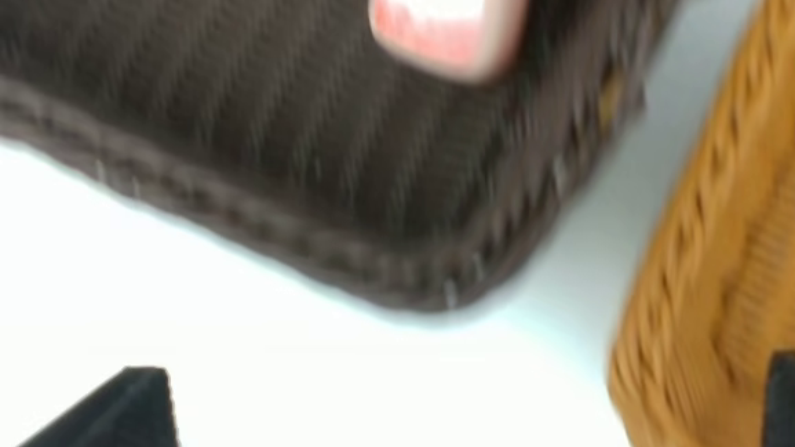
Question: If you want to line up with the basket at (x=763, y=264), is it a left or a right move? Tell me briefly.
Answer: Hmm, right.

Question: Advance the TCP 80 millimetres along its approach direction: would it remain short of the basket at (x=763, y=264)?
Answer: yep

